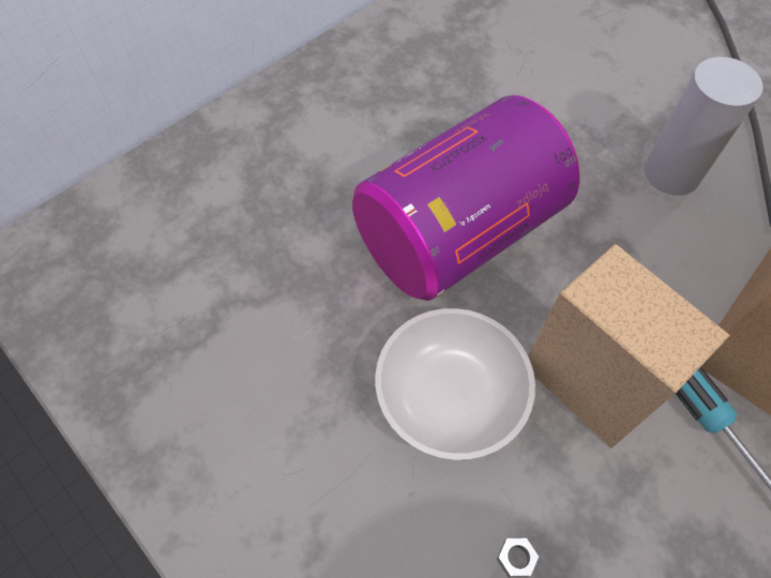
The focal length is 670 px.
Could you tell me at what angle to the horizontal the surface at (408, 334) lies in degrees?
approximately 59°
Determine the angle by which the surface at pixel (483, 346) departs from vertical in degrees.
approximately 47°
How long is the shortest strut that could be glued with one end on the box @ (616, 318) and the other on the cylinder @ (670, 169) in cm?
approximately 11.8 centimetres
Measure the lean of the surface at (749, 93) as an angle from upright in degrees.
approximately 90°
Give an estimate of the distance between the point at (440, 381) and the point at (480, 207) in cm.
approximately 9.5 centimetres
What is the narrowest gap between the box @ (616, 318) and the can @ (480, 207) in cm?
approximately 4.8 centimetres
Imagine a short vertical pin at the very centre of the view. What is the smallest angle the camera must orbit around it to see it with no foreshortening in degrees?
approximately 62°
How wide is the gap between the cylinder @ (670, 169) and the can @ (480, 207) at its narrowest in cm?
approximately 6.8 centimetres
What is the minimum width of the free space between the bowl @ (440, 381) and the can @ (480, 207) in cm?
approximately 0.6 centimetres
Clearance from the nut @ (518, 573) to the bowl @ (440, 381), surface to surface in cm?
approximately 4.0 centimetres
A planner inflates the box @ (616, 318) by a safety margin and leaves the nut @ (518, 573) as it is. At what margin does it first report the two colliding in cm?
approximately 6.7 centimetres
